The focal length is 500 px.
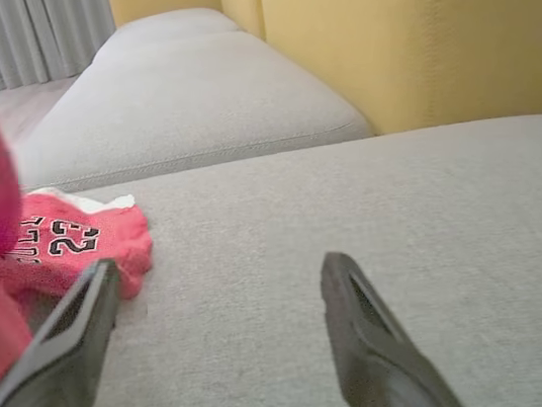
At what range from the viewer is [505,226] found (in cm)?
33.1

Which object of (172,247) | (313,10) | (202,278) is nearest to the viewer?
(202,278)

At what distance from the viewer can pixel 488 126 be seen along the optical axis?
524 mm

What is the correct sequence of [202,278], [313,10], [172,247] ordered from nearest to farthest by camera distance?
[202,278] < [172,247] < [313,10]

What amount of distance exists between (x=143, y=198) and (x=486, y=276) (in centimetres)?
27.4

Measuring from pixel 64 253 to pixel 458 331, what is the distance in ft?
0.724

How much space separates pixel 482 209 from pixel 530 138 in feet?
0.525

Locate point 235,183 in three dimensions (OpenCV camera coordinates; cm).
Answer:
(-3.2, -1.7, 43.8)

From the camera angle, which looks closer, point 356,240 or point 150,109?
point 356,240

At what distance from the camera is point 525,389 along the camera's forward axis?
0.722 feet

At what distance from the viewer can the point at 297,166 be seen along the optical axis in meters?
0.461

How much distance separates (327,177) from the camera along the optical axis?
428mm

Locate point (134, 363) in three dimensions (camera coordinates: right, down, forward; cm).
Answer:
(-6.9, 8.2, 24.5)

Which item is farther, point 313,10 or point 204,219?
point 313,10

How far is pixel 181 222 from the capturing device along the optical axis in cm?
37.4

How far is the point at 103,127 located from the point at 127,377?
585 millimetres

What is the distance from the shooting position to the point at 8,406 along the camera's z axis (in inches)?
2.69

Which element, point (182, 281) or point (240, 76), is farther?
point (240, 76)

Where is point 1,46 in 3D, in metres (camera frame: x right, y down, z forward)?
(-1.933, -1.136, 3.458)

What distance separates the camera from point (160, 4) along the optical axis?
109.00 inches

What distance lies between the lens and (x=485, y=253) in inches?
12.00

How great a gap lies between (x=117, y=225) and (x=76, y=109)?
62.0cm

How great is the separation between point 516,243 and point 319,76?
0.804m
